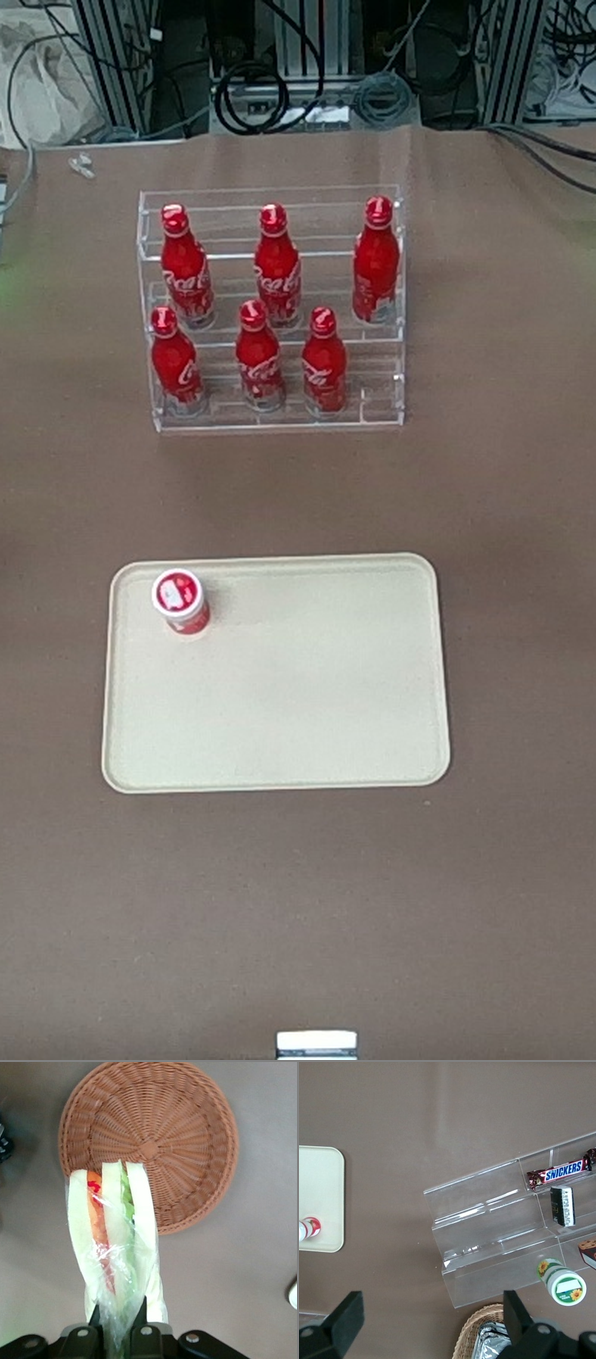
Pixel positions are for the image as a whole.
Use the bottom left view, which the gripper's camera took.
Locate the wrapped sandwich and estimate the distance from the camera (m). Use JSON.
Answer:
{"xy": [115, 1243], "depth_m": 0.136}

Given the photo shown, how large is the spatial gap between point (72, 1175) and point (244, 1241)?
1.529 feet

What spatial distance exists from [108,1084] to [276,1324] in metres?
0.588

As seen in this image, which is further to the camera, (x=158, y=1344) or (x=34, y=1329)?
(x=34, y=1329)

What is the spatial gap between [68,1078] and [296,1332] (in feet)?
2.262

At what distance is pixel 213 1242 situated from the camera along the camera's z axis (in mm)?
562

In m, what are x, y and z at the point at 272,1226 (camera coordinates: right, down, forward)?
(0.240, 0.031, 0.538)

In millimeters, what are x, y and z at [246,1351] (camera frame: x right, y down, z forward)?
(223, 323, 638)

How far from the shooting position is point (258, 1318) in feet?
1.987

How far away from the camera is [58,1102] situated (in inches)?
20.16

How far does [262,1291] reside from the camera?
0.584 m

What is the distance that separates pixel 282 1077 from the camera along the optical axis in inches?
17.90

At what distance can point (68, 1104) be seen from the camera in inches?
18.10

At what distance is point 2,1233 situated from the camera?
2.013ft

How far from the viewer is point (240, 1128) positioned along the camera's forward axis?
1.603ft

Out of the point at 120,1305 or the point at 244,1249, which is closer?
the point at 120,1305

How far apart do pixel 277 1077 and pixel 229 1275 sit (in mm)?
378

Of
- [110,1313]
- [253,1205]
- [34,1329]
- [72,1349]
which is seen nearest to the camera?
[72,1349]
